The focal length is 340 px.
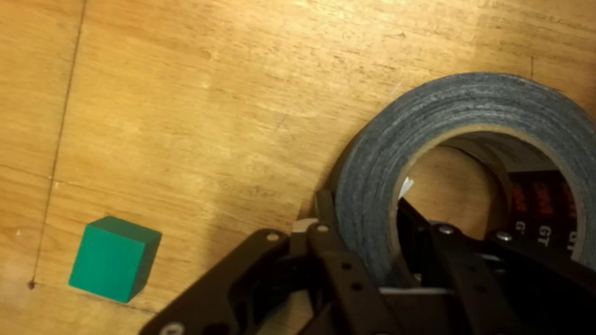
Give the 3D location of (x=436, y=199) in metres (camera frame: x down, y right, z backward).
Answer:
(0.017, 0.076, -0.190)

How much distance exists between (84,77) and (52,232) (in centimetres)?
8.8

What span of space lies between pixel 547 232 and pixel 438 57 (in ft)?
0.333

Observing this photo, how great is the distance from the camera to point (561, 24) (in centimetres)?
18.6

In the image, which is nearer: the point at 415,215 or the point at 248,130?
the point at 415,215

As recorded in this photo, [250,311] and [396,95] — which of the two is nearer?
[250,311]

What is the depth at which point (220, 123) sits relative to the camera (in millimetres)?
186

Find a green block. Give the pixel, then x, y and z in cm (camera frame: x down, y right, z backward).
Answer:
(109,257), at (4.4, -9.4, -17.0)

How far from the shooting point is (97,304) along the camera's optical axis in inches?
7.64

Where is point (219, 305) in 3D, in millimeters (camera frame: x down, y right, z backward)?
(35, -21, -88)

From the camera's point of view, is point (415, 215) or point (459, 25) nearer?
point (415, 215)

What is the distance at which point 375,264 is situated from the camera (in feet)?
0.454

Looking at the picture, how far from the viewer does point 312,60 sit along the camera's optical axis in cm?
18.4

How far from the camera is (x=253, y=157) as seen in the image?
0.614 feet

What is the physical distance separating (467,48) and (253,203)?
0.475 ft

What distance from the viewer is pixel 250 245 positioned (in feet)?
0.377

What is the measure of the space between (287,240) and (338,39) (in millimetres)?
117

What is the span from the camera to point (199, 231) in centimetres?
19.0
